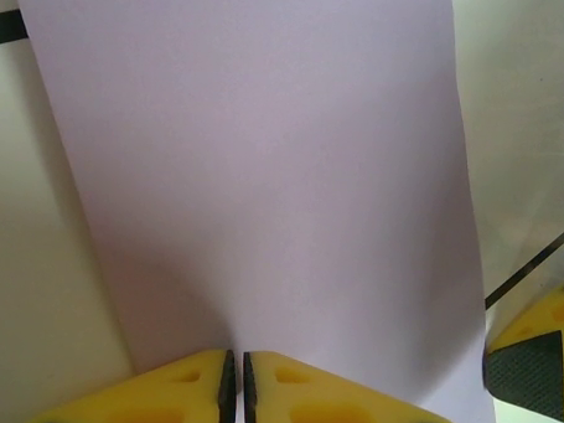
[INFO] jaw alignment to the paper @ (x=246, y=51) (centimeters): right: 0.1, then up: 5.6
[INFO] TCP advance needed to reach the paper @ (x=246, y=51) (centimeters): 2.2
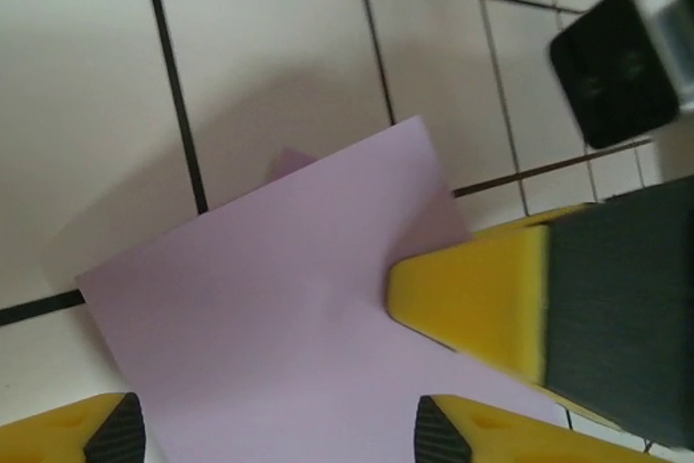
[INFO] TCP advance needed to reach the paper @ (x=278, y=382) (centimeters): 3.7
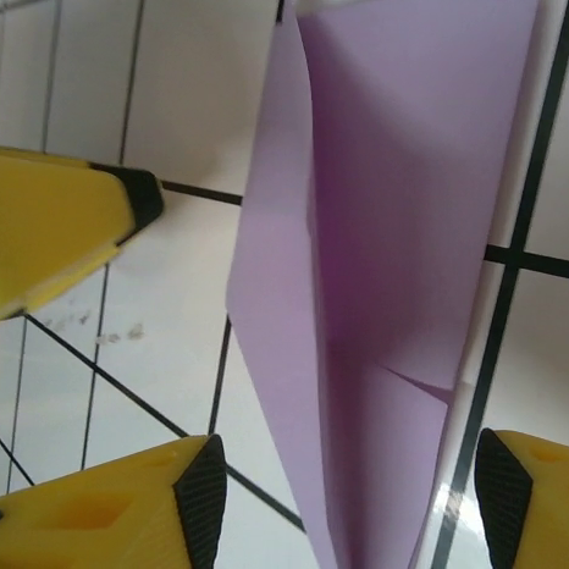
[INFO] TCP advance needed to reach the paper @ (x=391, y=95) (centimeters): 8.0
